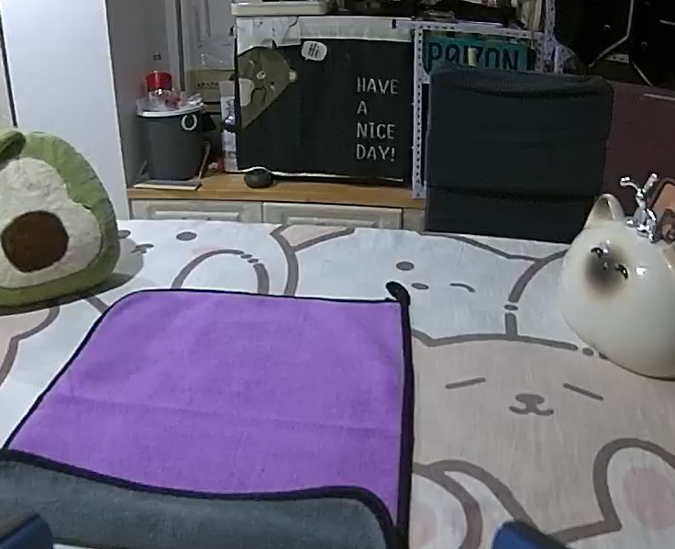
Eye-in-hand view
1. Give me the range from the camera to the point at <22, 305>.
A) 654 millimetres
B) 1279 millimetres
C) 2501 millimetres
A
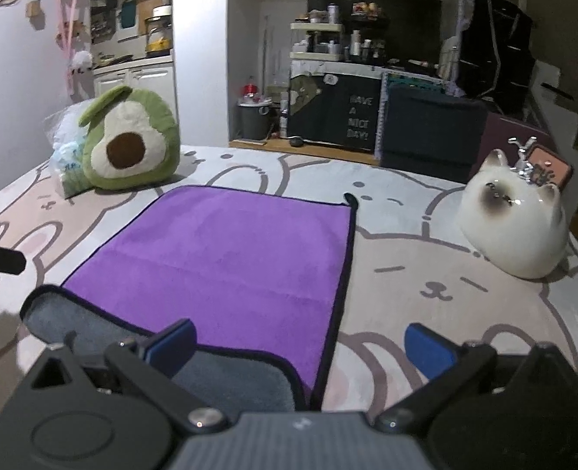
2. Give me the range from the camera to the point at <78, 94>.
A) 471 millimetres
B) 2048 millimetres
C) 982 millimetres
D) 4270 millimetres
C
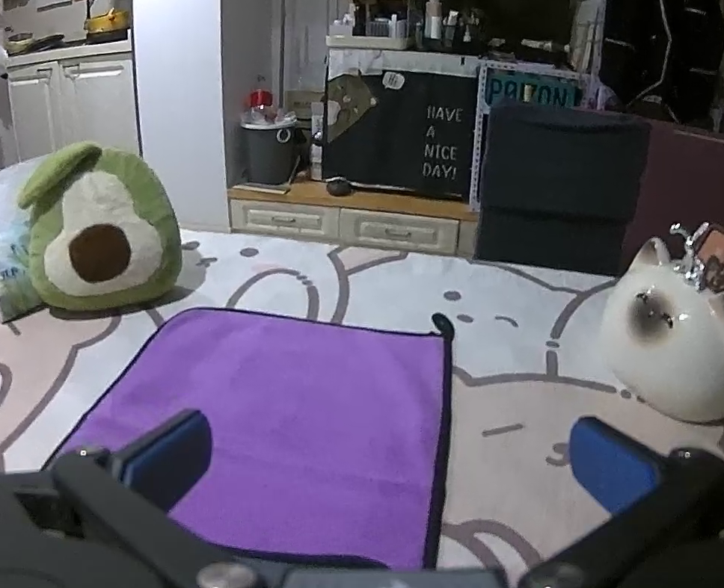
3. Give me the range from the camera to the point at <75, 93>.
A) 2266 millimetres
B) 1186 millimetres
A
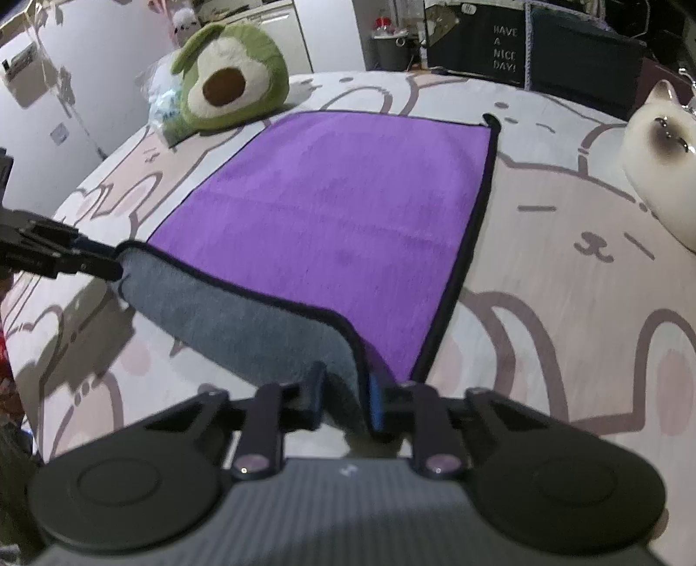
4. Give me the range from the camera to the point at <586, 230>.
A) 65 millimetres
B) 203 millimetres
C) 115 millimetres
B
